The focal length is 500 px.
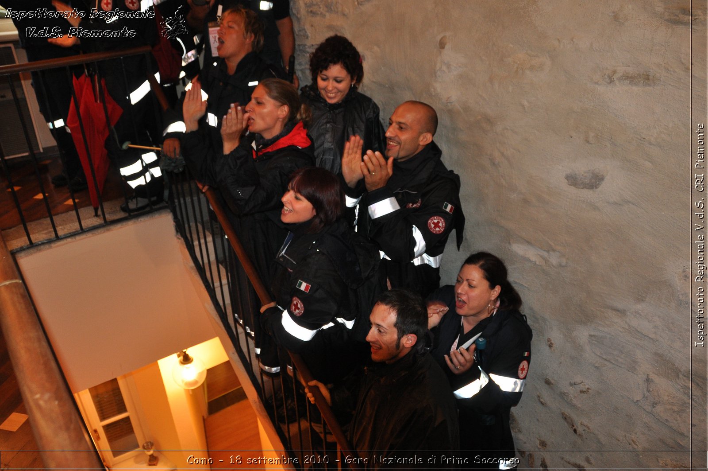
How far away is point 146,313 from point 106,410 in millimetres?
4415

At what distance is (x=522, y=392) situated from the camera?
2387mm

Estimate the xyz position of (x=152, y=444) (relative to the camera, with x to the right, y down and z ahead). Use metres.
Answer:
(-3.20, 3.31, 7.98)

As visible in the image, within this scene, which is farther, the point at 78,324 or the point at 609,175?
the point at 78,324

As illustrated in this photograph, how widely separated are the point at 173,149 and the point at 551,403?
92.8 inches

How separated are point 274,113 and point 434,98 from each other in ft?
2.60

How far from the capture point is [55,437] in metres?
0.77

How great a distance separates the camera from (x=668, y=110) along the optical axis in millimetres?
1574

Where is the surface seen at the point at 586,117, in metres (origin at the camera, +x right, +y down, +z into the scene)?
(0.83, -0.42, 1.80)

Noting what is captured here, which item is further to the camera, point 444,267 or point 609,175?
point 444,267

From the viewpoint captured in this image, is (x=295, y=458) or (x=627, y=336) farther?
(x=295, y=458)

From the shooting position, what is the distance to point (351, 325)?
220cm

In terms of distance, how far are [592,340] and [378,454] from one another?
0.97 metres

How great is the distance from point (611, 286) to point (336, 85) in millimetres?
1577

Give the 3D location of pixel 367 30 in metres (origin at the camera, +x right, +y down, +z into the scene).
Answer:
(0.08, -1.18, 2.89)

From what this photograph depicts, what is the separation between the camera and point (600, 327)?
1.97 m

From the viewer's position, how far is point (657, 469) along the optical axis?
6.40ft

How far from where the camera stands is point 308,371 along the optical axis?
1.89 m

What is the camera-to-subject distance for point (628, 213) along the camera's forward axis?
175 cm

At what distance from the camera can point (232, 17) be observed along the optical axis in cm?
267

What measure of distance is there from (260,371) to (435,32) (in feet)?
6.33

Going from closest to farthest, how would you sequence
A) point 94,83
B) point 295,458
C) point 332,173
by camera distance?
1. point 332,173
2. point 295,458
3. point 94,83

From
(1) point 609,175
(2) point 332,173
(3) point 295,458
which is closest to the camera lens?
(1) point 609,175
